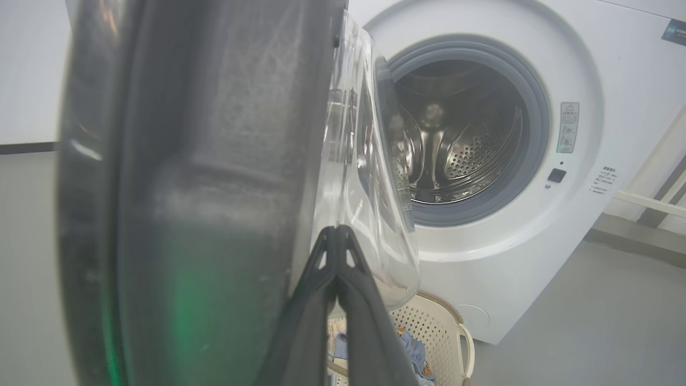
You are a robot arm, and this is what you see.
Which is nearer to the camera, would you say: the surface at (599,246) or the surface at (410,27)?
A: the surface at (410,27)
B: the surface at (599,246)
A
In this picture, how far from the camera is the surface at (42,121)?
A: 315 mm
B: 573 mm
C: 1043 mm
C
What's the depth of the surface at (444,260) in this frame?
A: 287 mm
B: 1050 mm
C: 2009 mm
D: 549 mm
D
